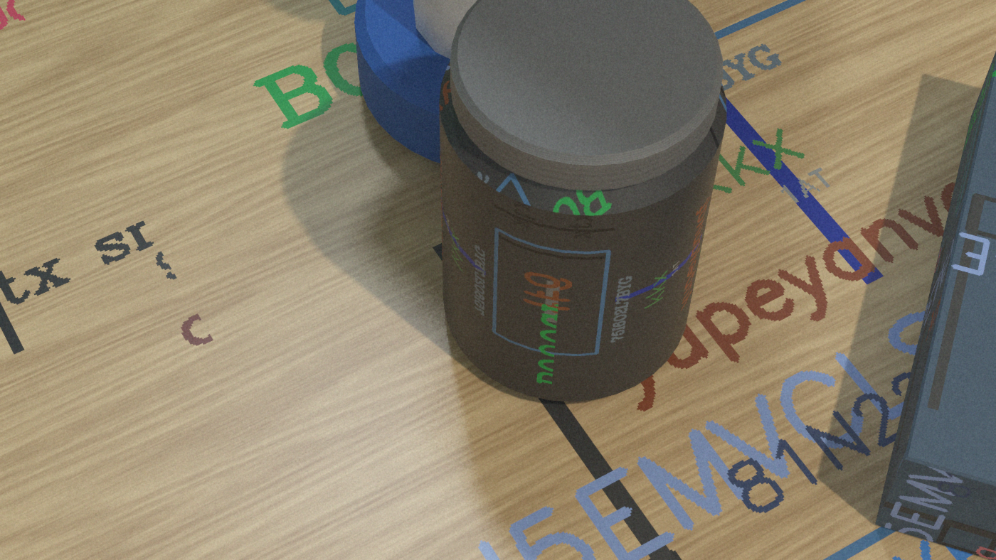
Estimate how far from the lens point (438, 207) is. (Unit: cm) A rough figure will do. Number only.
60
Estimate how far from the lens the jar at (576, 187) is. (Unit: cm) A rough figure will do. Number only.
46
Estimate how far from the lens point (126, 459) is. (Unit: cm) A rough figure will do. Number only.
54
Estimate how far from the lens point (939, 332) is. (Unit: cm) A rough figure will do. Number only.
52
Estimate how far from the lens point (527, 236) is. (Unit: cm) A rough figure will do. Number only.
48
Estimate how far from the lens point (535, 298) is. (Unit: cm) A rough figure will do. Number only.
50
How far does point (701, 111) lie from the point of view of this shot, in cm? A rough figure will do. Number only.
46
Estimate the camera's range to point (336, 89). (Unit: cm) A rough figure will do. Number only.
63
